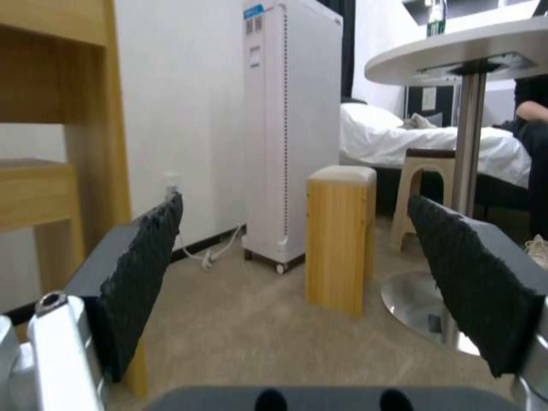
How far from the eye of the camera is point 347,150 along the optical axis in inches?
89.50

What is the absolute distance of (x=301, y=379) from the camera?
2.655ft

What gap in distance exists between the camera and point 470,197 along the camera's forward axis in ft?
3.27

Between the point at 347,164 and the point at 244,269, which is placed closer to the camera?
the point at 244,269

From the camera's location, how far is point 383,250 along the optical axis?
1.66 meters

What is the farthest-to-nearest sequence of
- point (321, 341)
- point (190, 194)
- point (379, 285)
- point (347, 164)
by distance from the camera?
point (347, 164) > point (190, 194) > point (379, 285) > point (321, 341)

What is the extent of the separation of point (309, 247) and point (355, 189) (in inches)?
10.15

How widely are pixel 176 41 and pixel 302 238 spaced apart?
1013 mm

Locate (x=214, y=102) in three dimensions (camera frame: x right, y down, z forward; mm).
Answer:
(-362, -460, 1666)

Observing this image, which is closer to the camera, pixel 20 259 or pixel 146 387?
pixel 146 387

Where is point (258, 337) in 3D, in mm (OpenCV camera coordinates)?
(-58, 352, 983)

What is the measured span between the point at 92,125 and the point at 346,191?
811 mm

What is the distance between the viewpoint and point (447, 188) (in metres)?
1.49

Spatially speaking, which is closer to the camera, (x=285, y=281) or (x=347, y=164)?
(x=285, y=281)

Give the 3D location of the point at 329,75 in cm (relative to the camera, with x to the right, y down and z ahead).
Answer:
(29.3, -51.6, 147.9)

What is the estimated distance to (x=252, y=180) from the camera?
1445 mm

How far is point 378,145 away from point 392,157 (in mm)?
128

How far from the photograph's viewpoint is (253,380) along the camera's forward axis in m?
0.81

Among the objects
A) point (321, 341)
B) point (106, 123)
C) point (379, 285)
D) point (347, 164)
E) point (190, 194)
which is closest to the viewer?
point (106, 123)

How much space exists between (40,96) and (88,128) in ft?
0.65

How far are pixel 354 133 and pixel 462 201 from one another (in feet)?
4.26

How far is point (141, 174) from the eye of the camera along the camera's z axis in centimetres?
139.0

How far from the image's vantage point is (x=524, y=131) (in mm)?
1586
